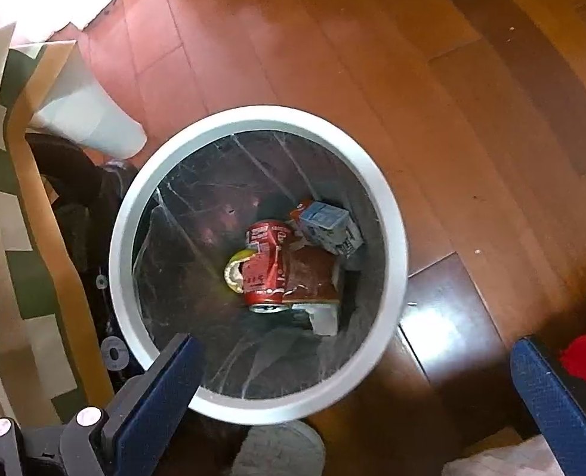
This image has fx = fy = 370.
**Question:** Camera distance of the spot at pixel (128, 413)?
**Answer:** 7.1 centimetres.

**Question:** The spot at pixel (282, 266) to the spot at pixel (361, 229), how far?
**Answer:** 10.3 centimetres.

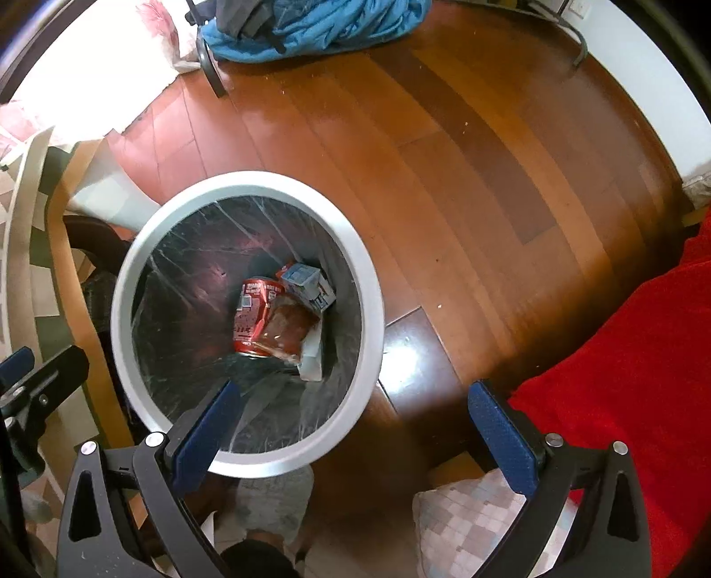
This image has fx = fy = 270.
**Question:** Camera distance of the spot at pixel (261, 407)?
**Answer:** 26.8 centimetres.

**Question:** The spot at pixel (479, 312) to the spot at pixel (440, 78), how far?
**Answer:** 56.5 centimetres.

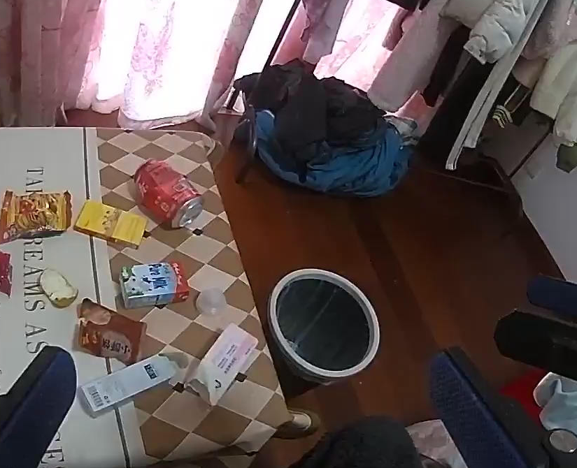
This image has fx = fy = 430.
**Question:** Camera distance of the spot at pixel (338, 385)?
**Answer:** 105.7 centimetres.

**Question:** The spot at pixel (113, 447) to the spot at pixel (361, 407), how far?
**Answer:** 77.4 centimetres.

